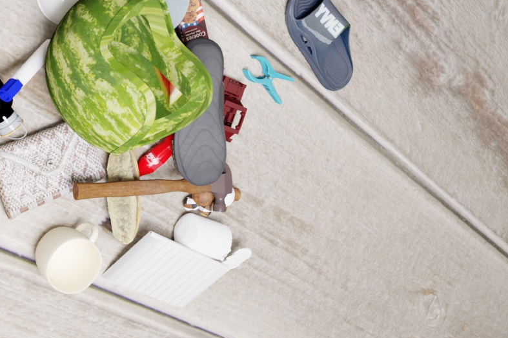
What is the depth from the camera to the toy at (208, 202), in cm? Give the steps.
Edge pixels: (183, 206), (240, 198)
Physical size across the view ≈ 11.6 cm
Size in the image = sqrt((240 - 183)^2 + (206 - 198)^2) = 58 px
Focal length ≈ 590 px
Distance from the camera = focal length * physical size / size in the image = 590 * 11.6 / 58 = 118.0 cm
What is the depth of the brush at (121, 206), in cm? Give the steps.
Edge pixels: (123, 153), (123, 244)
Physical size across the view ≈ 16.5 cm
Size in the image = 244 - 153 = 91 px
Distance from the camera = focal length * physical size / size in the image = 590 * 16.5 / 91 = 107.0 cm
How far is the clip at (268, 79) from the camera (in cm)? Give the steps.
Edge pixels: (242, 71), (281, 100)
Physical size across the view ≈ 10.1 cm
Size in the image = sqrt((281 - 242)^2 + (100 - 71)^2) = 49 px
Distance from the camera = focal length * physical size / size in the image = 590 * 10.1 / 49 = 121.6 cm
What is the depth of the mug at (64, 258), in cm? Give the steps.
Edge pixels: (67, 226), (67, 294)
Physical size across the view ≈ 11.7 cm
Size in the image = 294 - 226 = 68 px
Distance from the camera = focal length * physical size / size in the image = 590 * 11.7 / 68 = 101.5 cm
